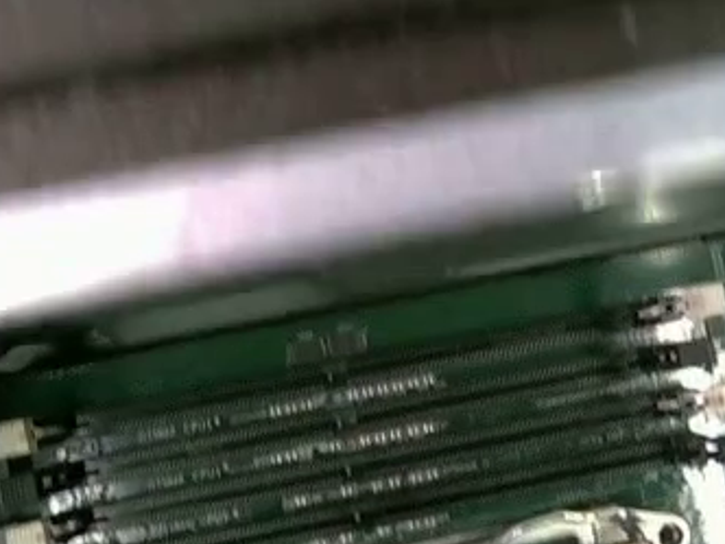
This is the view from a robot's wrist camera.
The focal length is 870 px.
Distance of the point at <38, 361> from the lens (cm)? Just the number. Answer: 18.7
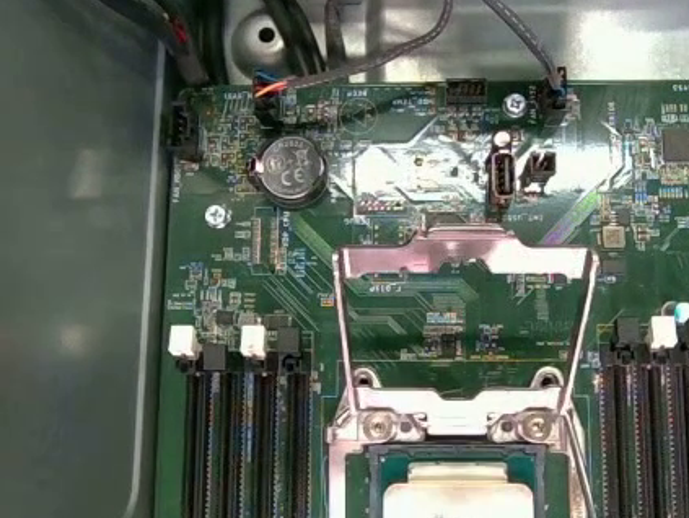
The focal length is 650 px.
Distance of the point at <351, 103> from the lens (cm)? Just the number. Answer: 21.1
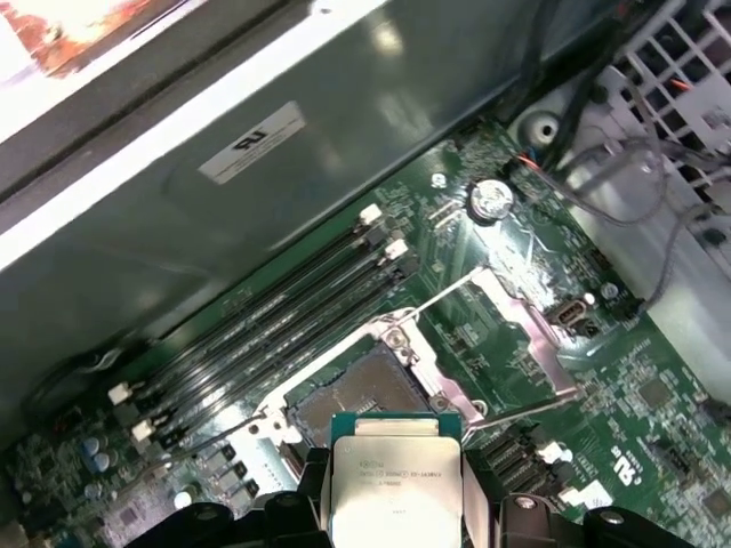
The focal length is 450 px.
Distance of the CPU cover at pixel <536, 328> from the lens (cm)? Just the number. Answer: 20.2
